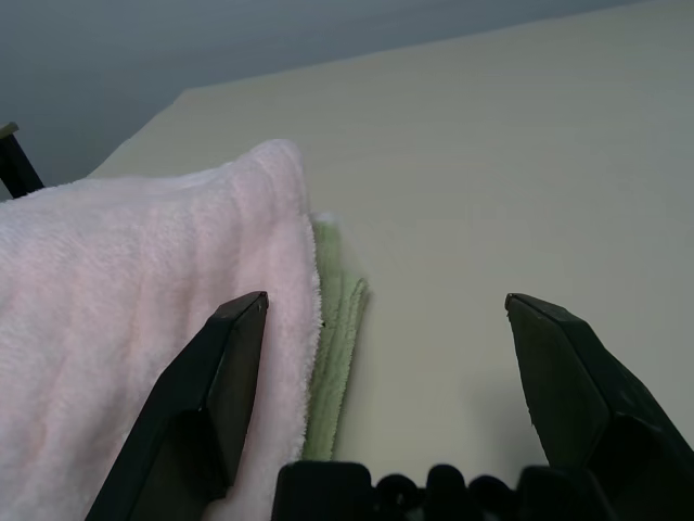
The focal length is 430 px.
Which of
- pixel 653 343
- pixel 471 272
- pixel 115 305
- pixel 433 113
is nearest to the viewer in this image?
pixel 115 305

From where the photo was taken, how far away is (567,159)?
0.330 m

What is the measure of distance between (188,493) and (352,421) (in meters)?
0.101

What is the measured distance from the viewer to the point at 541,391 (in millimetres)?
98

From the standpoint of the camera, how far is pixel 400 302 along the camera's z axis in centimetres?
22.4

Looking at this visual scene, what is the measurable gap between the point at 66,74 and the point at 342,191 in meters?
0.866

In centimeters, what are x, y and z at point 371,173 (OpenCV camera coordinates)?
(2.2, -7.9, 37.6)

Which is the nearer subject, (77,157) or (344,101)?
(344,101)

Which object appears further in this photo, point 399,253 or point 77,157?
point 77,157

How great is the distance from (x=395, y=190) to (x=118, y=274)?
0.245 metres

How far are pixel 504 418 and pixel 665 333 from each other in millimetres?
81

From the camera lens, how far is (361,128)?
1.603ft

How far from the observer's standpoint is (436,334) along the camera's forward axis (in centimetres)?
19.9

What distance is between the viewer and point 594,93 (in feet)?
1.465

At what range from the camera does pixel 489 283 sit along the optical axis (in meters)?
0.223

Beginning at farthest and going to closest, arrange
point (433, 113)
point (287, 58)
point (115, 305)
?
point (287, 58)
point (433, 113)
point (115, 305)

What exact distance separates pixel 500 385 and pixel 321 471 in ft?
0.413

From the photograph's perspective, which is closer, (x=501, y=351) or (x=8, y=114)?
(x=501, y=351)

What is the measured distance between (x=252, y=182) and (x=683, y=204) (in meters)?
0.254

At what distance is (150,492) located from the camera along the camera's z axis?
62 mm

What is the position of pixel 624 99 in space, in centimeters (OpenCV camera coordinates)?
(27.5, -16.2, 41.9)

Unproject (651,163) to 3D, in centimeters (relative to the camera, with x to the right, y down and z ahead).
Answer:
(21.6, -7.0, 29.9)

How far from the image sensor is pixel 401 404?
0.560 ft
